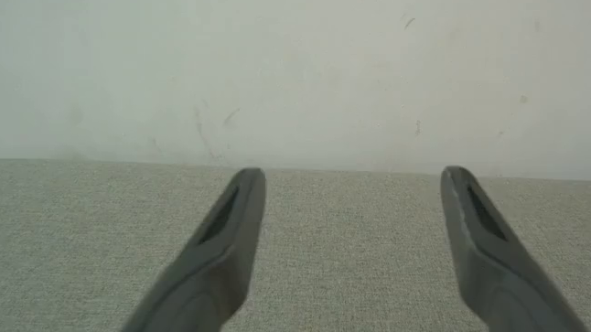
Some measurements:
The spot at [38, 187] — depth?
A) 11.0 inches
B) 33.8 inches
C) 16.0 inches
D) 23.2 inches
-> C
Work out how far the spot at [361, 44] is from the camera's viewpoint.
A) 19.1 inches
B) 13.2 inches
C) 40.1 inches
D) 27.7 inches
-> A
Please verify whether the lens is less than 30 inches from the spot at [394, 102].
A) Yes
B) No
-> A
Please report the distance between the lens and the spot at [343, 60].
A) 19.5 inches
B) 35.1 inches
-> A
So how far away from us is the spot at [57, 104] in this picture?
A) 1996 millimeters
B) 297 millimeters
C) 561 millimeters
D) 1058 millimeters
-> C
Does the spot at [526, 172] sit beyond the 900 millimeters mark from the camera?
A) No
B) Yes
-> A
